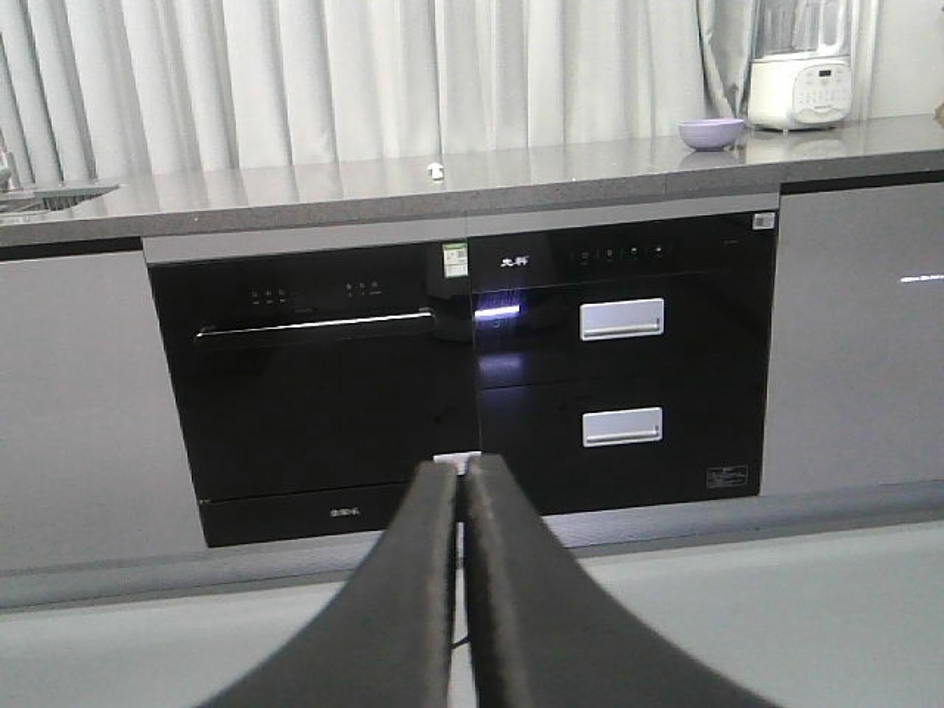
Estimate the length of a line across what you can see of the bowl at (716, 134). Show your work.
Real size ≈ 12.5 cm
Opposite edges: (680, 134), (741, 134)
Size in the image = 741 − 680 = 61 px
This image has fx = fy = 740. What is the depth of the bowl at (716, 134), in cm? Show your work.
Depth = focal length × real size / size in the image = 740 × 12.5 / 61 = 151.6 cm
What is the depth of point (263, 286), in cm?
136.3
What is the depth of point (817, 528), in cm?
163.5
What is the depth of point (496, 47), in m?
1.841
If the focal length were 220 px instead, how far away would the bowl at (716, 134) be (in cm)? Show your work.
Depth = focal length × real size / size in the image = 220 × 12.5 / 61 = 45.1 cm
